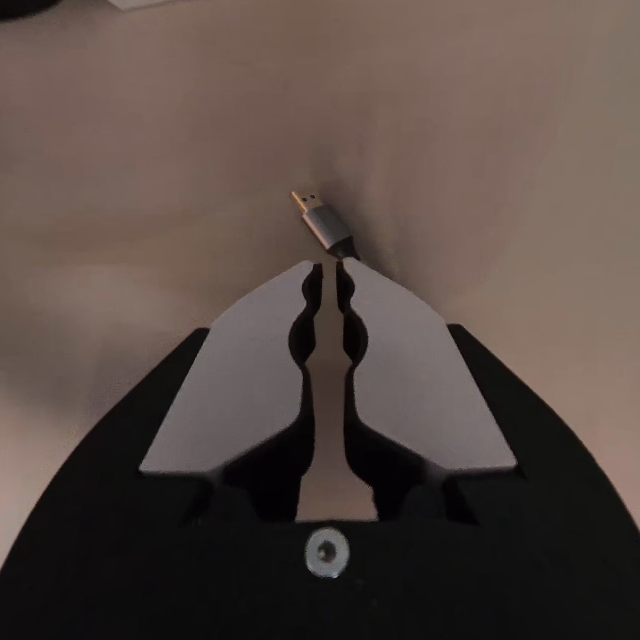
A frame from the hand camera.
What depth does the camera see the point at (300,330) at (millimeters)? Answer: 100 mm
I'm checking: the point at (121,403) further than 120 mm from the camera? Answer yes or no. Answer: no
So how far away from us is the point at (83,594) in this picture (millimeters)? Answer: 51 mm
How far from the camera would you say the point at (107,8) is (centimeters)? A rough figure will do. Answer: 22 cm
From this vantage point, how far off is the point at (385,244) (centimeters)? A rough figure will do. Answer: 18 cm
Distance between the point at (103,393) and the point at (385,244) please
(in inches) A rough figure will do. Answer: 7 in
